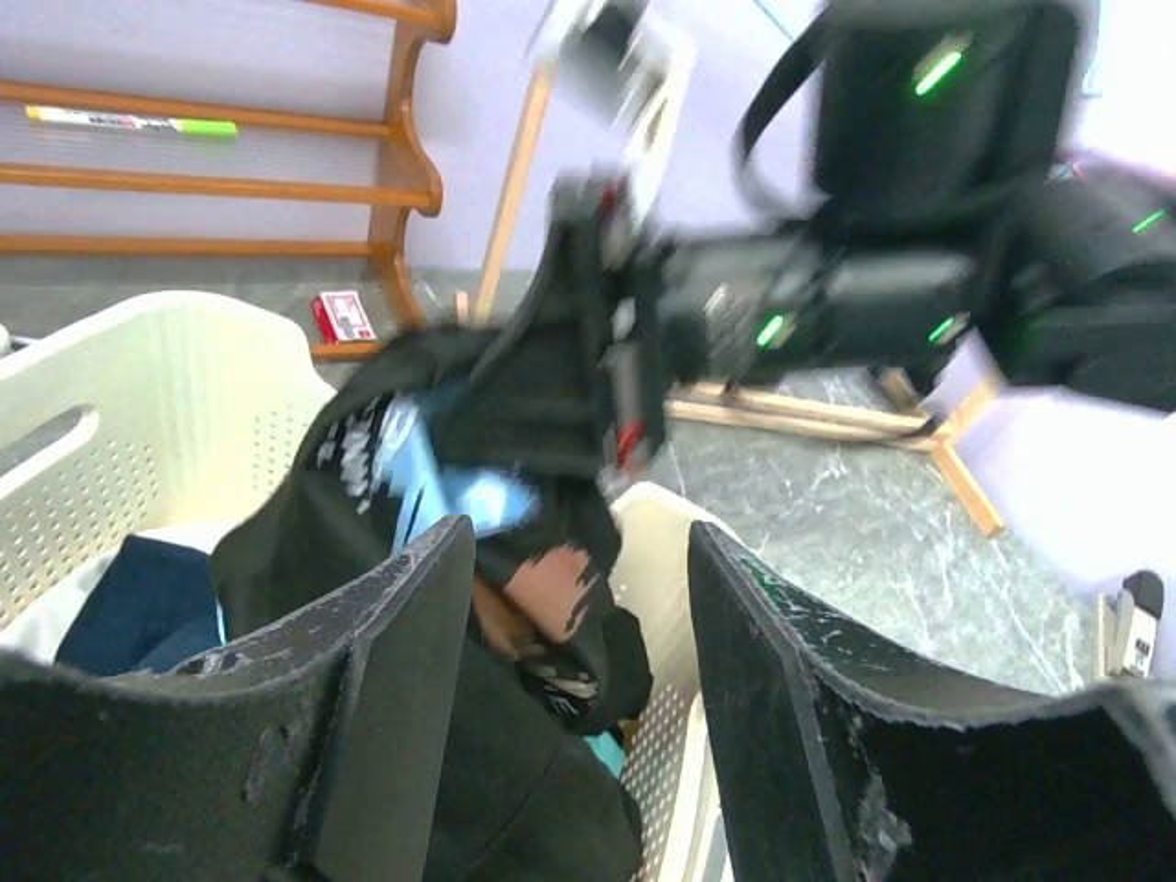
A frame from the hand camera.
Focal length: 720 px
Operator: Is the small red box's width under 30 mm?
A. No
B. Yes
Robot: A. No
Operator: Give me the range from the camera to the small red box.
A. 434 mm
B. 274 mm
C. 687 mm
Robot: C. 687 mm
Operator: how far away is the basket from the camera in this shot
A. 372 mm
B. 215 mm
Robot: A. 372 mm
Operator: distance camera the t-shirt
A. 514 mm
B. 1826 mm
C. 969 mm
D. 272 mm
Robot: D. 272 mm
